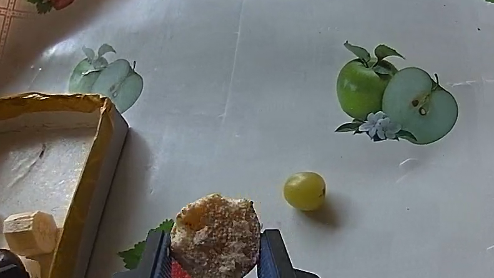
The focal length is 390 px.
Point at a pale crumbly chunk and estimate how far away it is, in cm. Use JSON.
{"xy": [217, 232], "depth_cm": 11.8}
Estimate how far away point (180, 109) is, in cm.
30.5
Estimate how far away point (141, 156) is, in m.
0.30
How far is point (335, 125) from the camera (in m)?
0.26
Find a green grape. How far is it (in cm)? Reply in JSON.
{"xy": [303, 190], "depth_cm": 22.4}
